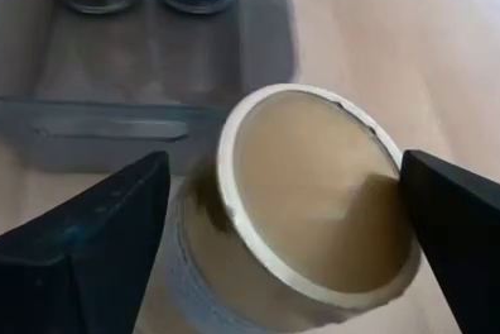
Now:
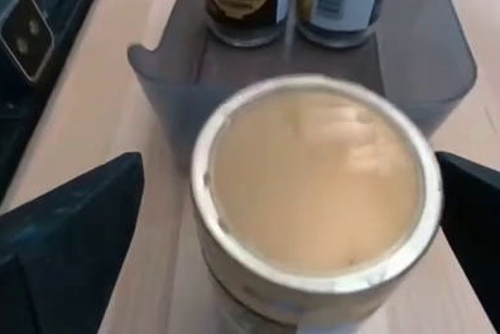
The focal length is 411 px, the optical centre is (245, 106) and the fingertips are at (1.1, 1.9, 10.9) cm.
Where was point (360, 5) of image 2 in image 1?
out of view
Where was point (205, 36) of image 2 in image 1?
[51, 1]
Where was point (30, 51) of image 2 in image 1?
out of view
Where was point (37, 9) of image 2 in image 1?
out of view
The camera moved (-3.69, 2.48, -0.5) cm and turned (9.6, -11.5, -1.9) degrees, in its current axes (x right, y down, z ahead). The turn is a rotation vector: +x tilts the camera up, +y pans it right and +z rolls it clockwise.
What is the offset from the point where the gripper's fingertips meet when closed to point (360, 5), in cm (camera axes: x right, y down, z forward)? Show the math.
In image 1: out of view, so can't triangulate
Estimated depth ≈ 24.9 cm
Right of the camera = (x - centre x) × depth / focal length = (360 - 245) × 24.9 / 411 = 7.0 cm
Down from the camera = (y - centre y) × depth / focal length = (5 - 106) × 24.9 / 411 = -6.1 cm
From the fingertips = (right, down, depth) - fingertips = (7.0, -6.1, 24.9) - (1.1, 1.9, 10.9) = (5.9, -8.0, 14.0) cm
If I closed now, would that point be between the fingertips? no
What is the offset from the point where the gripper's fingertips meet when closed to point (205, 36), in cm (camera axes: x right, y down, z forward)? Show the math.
In image 1: (51, 1)
Lens distortion: small
Corrected for the turn = (51, 1) rotated by (-9.6, 11.5, 1.9) degrees = (150, 72)
Disparity in x = 150 - 205 = -55 px
Pixels from centre = 150 - 245 = -95 px
Depth = (focal length × move right - pixels from centre × move ahead) / disparity = (411 × (-3.69) - (-95) × (-0.5)) / (-55) = (-1516.59 - 47.5) / (-55) = -1564.09 / (-55) = 28.4 cm
Right of the camera = (x - centre x) × depth / focal length = (205 - 245) × 28.4 / 411 = -2.8 cm
Down from the camera = (y - centre y) × depth / focal length = (36 - 106) × 28.4 / 411 = -4.8 cm
From the fingertips = (right, down, depth) - fingertips = (-2.8, -4.8, 28.4) - (1.1, 1.9, 10.9) = (-3.9, -6.7, 17.5) cm
If I closed now, would that point be between the fingertips? no
